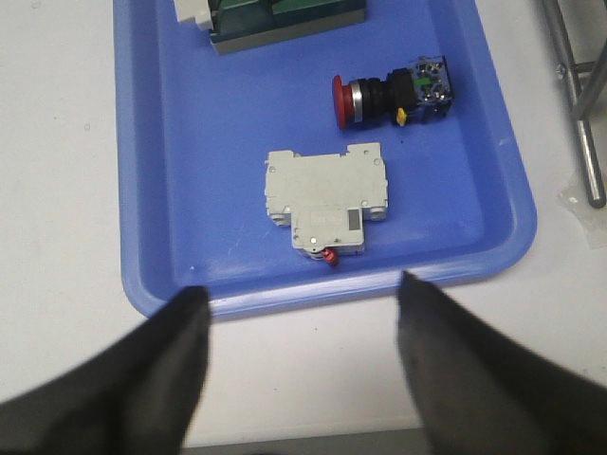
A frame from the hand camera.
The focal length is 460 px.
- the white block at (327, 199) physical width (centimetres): 7.5
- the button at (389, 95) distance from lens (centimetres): 31.2
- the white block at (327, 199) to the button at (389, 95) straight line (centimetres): 8.5
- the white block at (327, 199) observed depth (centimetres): 28.9
